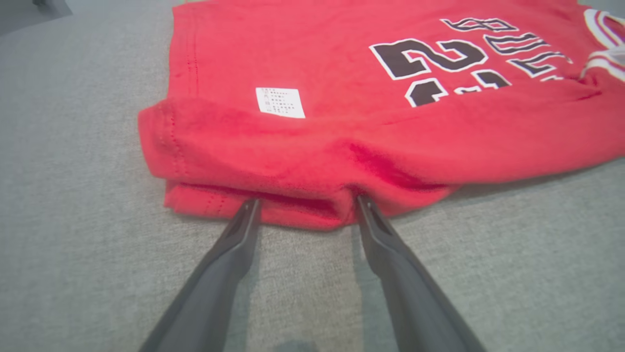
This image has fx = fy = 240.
Find the depth of pixel (445, 178). (in cm)

Pixel (445, 178) sits about 10.4 centimeters away.

Can you tell how far pixel (79, 259) is from the camera in cm?

The camera is 10.1 centimeters from pixel (79, 259).

Pixel (349, 319) — depth in cm?

About 9.3 centimeters.

